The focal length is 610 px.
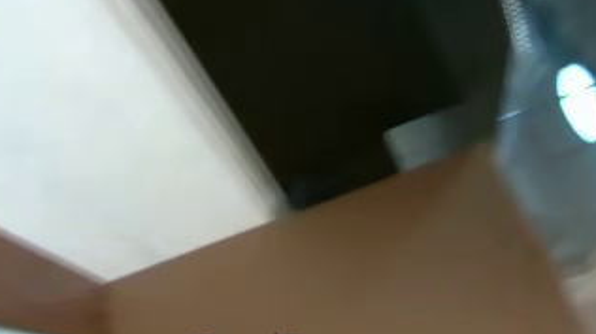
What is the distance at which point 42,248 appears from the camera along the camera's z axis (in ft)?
3.212

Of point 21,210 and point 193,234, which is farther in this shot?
point 193,234

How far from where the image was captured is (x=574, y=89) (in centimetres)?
168.6

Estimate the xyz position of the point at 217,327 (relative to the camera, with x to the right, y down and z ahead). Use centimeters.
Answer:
(-14.8, 29.1, 111.3)

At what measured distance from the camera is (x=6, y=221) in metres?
0.873

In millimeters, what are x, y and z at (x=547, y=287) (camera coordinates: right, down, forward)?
(401, 194, 1026)

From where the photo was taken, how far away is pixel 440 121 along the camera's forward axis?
1168mm

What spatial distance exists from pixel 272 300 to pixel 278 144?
0.948 feet

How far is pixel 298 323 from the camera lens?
1.087m

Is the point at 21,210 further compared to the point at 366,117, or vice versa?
the point at 366,117

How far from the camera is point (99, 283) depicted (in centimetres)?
116.7

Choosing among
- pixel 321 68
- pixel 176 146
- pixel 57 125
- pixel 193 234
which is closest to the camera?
pixel 57 125

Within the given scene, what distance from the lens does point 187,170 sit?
0.907 metres

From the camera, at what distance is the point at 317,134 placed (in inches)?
41.79

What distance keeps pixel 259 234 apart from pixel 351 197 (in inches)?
7.40

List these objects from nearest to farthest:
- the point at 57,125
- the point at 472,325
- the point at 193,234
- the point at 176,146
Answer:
1. the point at 57,125
2. the point at 176,146
3. the point at 472,325
4. the point at 193,234

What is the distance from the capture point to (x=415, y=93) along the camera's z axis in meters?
1.050

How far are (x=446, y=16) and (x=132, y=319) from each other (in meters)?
0.777

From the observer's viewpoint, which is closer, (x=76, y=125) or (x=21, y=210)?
(x=76, y=125)

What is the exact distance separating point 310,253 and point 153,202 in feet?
1.039

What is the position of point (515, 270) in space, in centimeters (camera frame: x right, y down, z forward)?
(35.7, 17.1, 104.6)

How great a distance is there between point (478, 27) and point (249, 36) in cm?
36.8

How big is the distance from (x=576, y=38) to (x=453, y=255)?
0.768 meters
